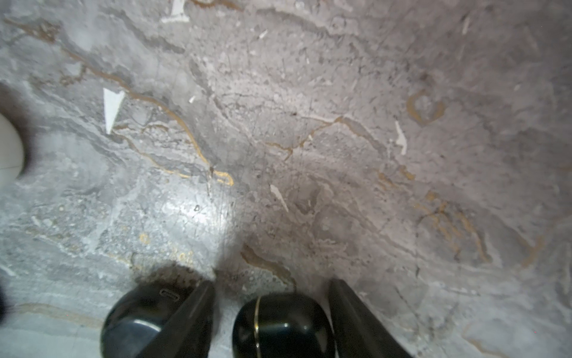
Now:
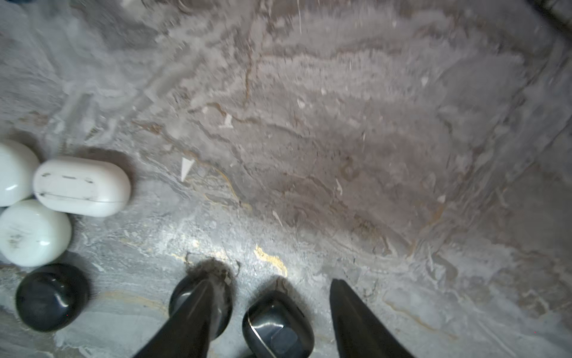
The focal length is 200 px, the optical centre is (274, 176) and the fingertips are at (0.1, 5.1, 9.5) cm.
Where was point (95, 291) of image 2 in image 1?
[10, 302]
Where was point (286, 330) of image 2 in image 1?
out of view
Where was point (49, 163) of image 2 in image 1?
out of view
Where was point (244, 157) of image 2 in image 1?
[214, 83]
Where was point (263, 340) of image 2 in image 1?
out of view
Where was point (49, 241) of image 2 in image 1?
out of view
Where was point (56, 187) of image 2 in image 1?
out of view
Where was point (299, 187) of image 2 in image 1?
[320, 140]
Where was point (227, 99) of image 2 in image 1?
out of view
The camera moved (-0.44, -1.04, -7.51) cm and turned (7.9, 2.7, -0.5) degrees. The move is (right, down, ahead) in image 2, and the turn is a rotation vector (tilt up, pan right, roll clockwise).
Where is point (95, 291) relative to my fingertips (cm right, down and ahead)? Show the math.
Same point in image 1: (10, 302)
Lens distortion: small
Corrected for the turn = (10, 302) rotated by (-7.9, -2.7, 0.5) degrees = (-51, 353)
Disparity in x = -51 - 95 = -146 px
Pixels from centre = -51 - 274 = -325 px
Depth = (focal length * move right - pixels from centre * move ahead) / disparity = (200 * (-0.44) - (-325) * (-7.51)) / (-146) = (-88 - 2440.75) / (-146) = -2528.75 / (-146) = 17.3 cm
Right of the camera ~ -15.5 cm
Down from the camera ~ 9.3 cm
From the fingertips = (right, down, depth) - fingertips = (-15.5, 9.3, 17.3) - (0.1, 5.1, 9.5) = (-15.6, 4.2, 7.8) cm
If I closed now, would that point be between the fingertips? no
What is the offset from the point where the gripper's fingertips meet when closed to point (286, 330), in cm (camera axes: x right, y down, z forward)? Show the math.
Same point in image 1: out of view, so can't triangulate
Depth by eye ~ 14.5 cm
Right of the camera ~ 0.9 cm
Down from the camera ~ 10.4 cm
From the fingertips = (right, down, depth) - fingertips = (0.9, 10.4, 14.5) - (0.1, 5.1, 9.5) = (0.8, 5.3, 5.0) cm
If I closed now, would that point be between the fingertips? no
